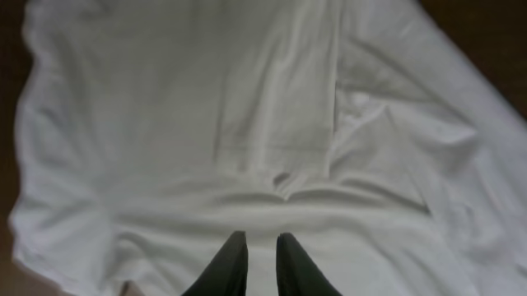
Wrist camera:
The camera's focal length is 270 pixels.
The white cloth at (268, 117) is the target. How far do I shift sideways and vertically to align in cm? Answer: right: 0.5 cm; up: 0.6 cm
Along the viewing direction, how far away is the white cloth at (268, 117) in cm? Answer: 20.5 cm
